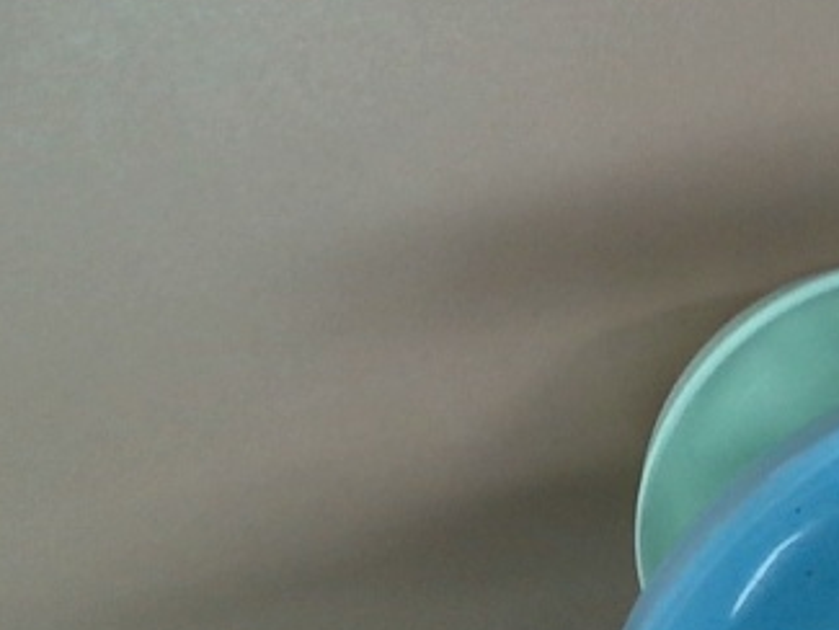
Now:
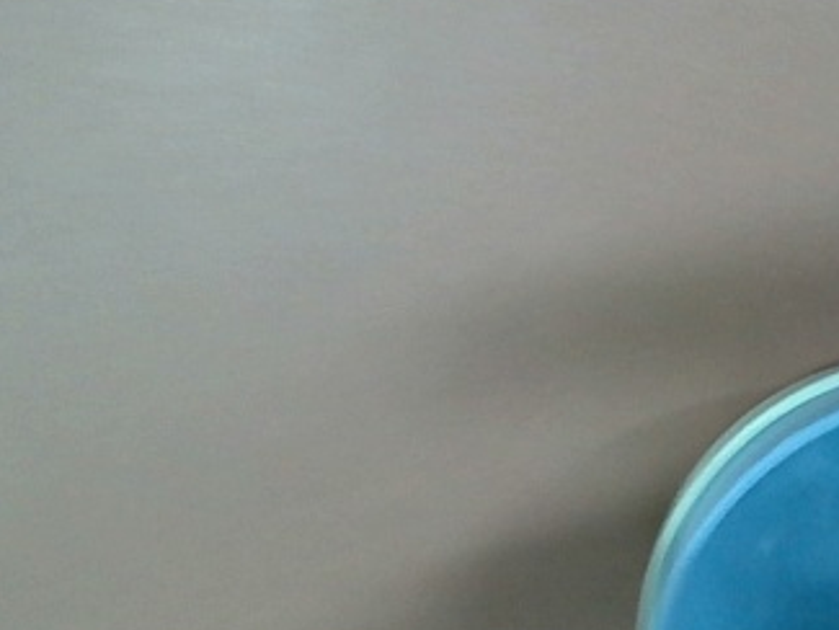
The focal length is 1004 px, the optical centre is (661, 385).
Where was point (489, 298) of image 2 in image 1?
[485, 188]
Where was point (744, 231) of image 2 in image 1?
[744, 133]
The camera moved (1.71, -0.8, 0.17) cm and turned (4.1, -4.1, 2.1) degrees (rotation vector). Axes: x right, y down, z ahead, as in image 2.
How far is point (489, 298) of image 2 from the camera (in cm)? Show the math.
Match in image 1: (485, 188)
Lens distortion: small
Corrected for the turn = (485, 188) rotated by (-4.1, 4.1, -2.1) degrees = (554, 268)
Disparity in x = 554 − 489 = 65 px
Pixels from centre = 554 − 661 = -107 px
Depth = (focal length × move right − pixels from centre × move ahead) / disparity = (1004 × 1.71 − (-107) × 0.17) / 65 = (1716.84 − (-18.19)) / 65 = 1735.03 / 65 = 26.7 cm
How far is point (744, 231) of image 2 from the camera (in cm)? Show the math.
Match in image 1: (744, 133)
Lens distortion: small
Corrected for the turn = (744, 133) rotated by (-4.1, 4.1, -2.1) degrees = (807, 202)
Disparity in x = 807 − 744 = 63 px
Pixels from centre = 807 − 661 = 146 px
Depth = (focal length × move right − pixels from centre × move ahead) / disparity = (1004 × 1.71 − 146 × 0.17) / 63 = (1716.84 − 24.82) / 63 = 1692.02 / 63 = 26.9 cm
